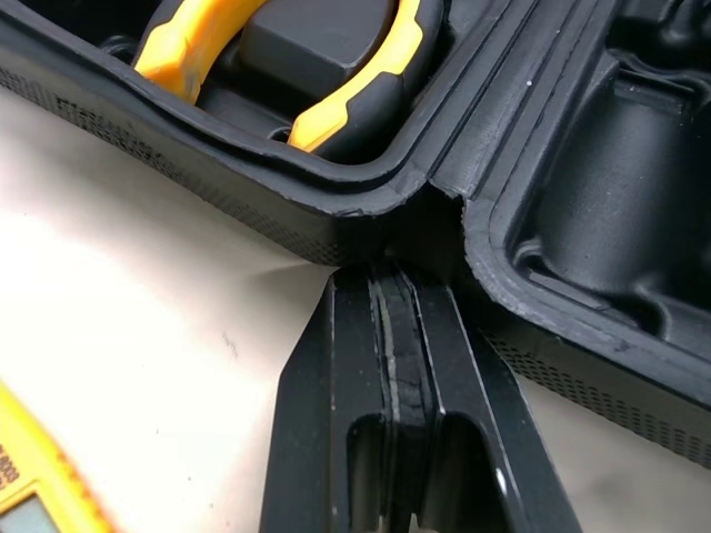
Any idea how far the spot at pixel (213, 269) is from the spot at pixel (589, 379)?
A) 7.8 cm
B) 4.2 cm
A
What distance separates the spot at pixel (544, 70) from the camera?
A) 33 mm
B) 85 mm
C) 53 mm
B
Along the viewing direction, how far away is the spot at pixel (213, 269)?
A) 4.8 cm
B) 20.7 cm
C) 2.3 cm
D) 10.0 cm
D
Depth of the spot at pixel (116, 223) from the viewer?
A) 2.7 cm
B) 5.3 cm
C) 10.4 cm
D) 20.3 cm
C
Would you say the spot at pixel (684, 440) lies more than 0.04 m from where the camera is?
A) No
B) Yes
B
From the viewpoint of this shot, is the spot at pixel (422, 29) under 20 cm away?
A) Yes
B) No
A
